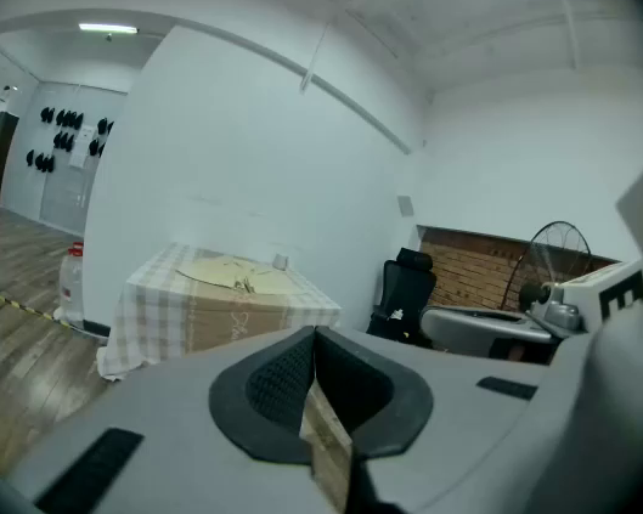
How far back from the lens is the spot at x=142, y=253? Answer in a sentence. It's roughly 77.4 centimeters from the lens.
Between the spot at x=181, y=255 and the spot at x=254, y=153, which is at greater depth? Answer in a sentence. The spot at x=254, y=153 is further away.
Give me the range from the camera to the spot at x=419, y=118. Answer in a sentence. I'd estimate 156.2 centimeters.
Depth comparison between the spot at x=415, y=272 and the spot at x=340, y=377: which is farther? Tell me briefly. The spot at x=415, y=272, I'd say.
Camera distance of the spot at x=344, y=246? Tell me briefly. Estimated at 148.9 centimeters.
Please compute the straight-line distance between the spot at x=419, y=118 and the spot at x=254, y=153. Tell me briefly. approx 184.4 centimeters
